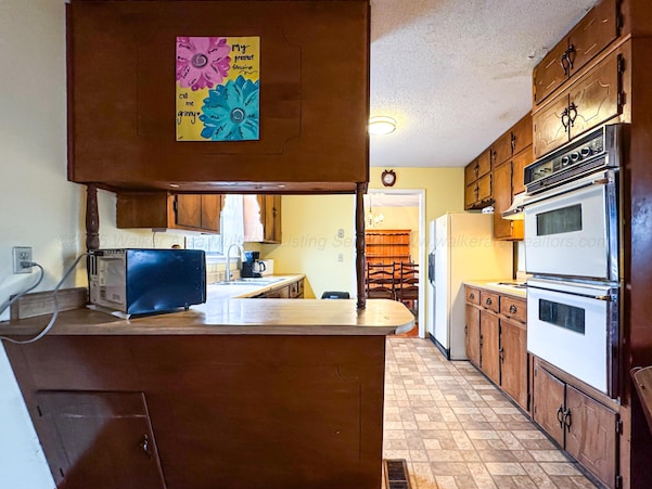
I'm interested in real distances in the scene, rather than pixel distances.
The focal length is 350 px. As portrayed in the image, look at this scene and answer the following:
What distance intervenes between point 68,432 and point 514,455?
6.93 feet

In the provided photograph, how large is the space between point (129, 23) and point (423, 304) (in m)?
4.16

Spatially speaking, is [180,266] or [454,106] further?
[454,106]

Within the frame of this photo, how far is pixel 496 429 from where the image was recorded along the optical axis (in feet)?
7.23

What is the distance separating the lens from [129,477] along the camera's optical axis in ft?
4.65

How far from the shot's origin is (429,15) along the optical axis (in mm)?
1620

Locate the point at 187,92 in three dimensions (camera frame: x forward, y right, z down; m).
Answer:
(1.44, -0.56, -0.62)

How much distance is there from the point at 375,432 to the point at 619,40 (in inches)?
71.8

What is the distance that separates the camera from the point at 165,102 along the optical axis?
1.44 m

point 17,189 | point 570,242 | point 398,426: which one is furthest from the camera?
point 398,426

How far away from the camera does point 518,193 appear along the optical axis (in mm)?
3051

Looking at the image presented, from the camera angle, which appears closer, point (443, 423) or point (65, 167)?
point (65, 167)

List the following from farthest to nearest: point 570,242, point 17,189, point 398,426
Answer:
1. point 398,426
2. point 570,242
3. point 17,189

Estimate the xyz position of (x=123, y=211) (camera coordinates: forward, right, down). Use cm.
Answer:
(173, -98, -16)

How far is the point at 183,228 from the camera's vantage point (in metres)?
1.93

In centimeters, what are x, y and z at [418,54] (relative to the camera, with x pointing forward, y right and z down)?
(194, 51, -105)

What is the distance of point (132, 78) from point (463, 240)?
3.14 m

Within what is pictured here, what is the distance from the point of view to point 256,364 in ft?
4.13

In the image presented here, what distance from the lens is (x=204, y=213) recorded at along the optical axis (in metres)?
2.27

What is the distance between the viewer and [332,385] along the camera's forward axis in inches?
49.9

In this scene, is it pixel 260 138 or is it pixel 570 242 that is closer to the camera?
pixel 260 138

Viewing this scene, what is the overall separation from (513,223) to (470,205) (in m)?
0.99

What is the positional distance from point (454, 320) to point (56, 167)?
11.4 feet
